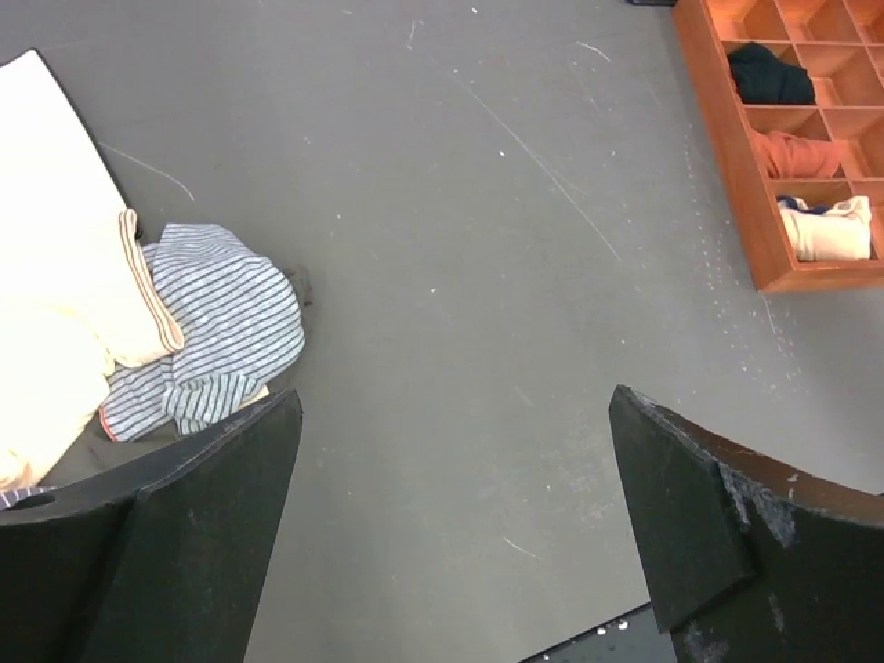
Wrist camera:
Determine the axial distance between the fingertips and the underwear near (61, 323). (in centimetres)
16.8
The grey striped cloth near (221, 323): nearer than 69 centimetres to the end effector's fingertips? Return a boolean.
True
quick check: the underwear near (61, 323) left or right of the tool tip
left
